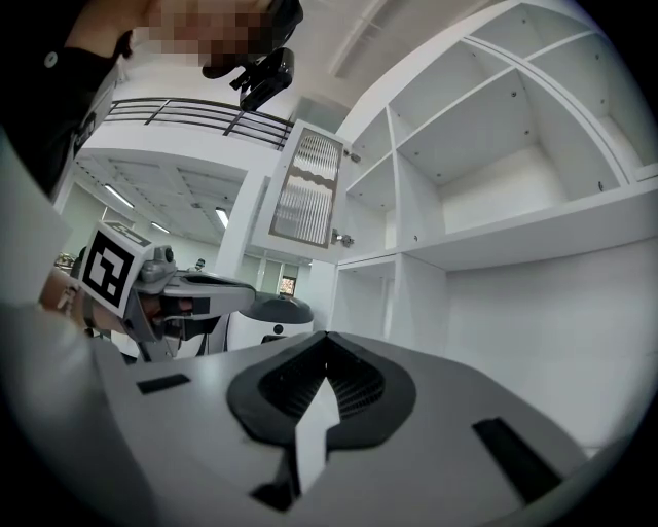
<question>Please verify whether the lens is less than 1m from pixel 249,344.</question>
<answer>yes</answer>
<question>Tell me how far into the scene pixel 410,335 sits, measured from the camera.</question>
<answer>0.300m</answer>
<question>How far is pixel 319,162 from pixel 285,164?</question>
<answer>0.151m</answer>
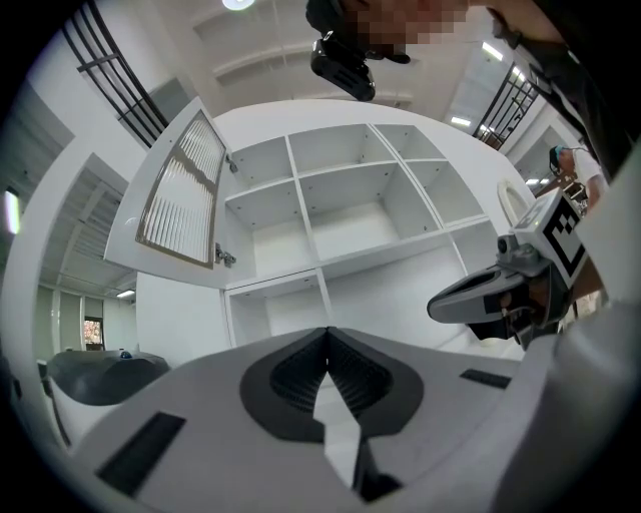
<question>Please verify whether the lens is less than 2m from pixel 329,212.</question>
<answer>yes</answer>
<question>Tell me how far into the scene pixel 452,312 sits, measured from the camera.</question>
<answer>0.125m</answer>
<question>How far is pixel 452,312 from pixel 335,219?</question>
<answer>0.628m</answer>
